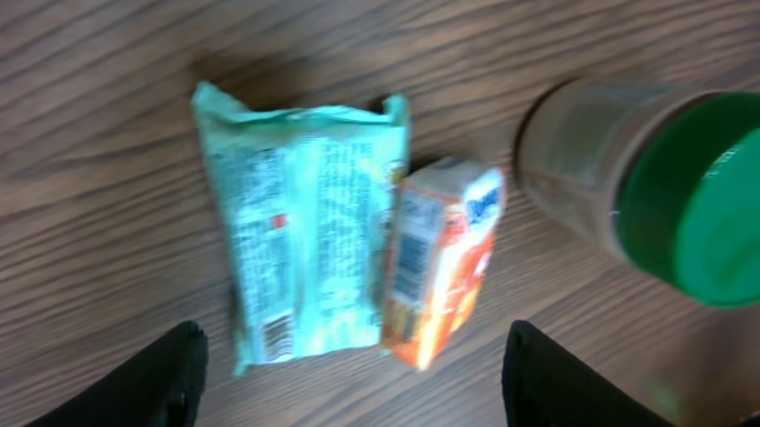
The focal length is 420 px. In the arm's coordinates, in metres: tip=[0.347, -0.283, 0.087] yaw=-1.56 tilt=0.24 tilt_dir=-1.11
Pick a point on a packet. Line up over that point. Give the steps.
Packet: at (305, 164)
Spot straight below the gripper: (306, 223)
Error right in the image ≈ 0.000 m
Error up in the image ≈ 0.024 m
Image right, in the arm's axes = (cos(yaw), sin(yaw)) = (cos(-1.56), sin(-1.56)) = (0.011, -1.000)
Image up, in the arm's axes = (-sin(yaw), cos(yaw)) = (1.000, 0.011)
Move = error right · image right + error up · image up = 0.000 · (0.011, -1.000) + 0.024 · (1.000, 0.011) = (0.024, 0.000) m
Goal = tip + move = (0.347, -0.283) + (0.024, 0.000) = (0.371, -0.283) m
Distance to move = √(0.024² + 0.000²) = 0.024 m
Lined up to begin with (within 0.02 m)? 0.024 ≥ 0.02, so no
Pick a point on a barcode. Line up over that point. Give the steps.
Barcode: at (276, 329)
Spot straight below the gripper: (306, 223)
Error right in the image ≈ -0.014 m
Error up in the image ≈ -0.049 m
Image right, in the arm's axes = (cos(yaw), sin(yaw)) = (cos(-1.56), sin(-1.56)) = (0.011, -1.000)
Image up, in the arm's axes = (-sin(yaw), cos(yaw)) = (1.000, 0.011)
Move = error right · image right + error up · image up = -0.014 · (0.011, -1.000) + (-0.049) · (1.000, 0.011) = (-0.049, 0.013) m
Goal = tip + move = (0.347, -0.283) + (-0.049, 0.013) = (0.298, -0.270) m
Distance to move = √((-0.049)² + 0.013²) = 0.051 m
Lined up to begin with (within 0.02 m)? 0.051 ≥ 0.02, so no
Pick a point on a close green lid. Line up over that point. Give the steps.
Close green lid: at (689, 194)
Spot straight below the gripper: (306, 223)
Error right in the image ≈ 0.102 m
Error up in the image ≈ 0.026 m
Image right, in the arm's axes = (cos(yaw), sin(yaw)) = (cos(-1.56), sin(-1.56)) = (0.011, -1.000)
Image up, in the arm's axes = (-sin(yaw), cos(yaw)) = (1.000, 0.011)
Move = error right · image right + error up · image up = 0.102 · (0.011, -1.000) + 0.026 · (1.000, 0.011) = (0.027, -0.102) m
Goal = tip + move = (0.347, -0.283) + (0.027, -0.102) = (0.374, -0.385) m
Distance to move = √(0.027² + (-0.102)²) = 0.106 m
Lined up to begin with (within 0.02 m)? 0.106 ≥ 0.02, so no
